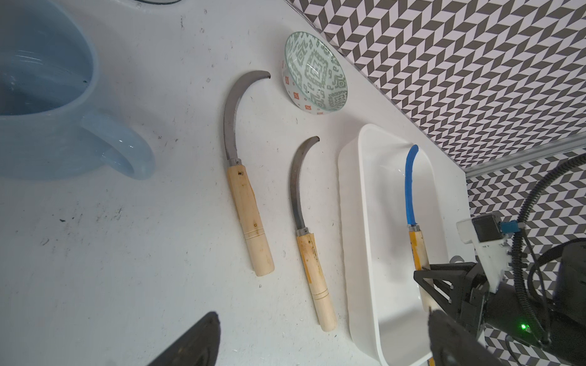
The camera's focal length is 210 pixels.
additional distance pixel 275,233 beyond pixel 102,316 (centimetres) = 10.4
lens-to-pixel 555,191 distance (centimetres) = 59.0
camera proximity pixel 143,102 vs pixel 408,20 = pixel 143,102
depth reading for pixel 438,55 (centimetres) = 46.6
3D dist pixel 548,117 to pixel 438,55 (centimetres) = 41.0
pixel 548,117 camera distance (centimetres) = 54.0
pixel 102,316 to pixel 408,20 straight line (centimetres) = 62.3
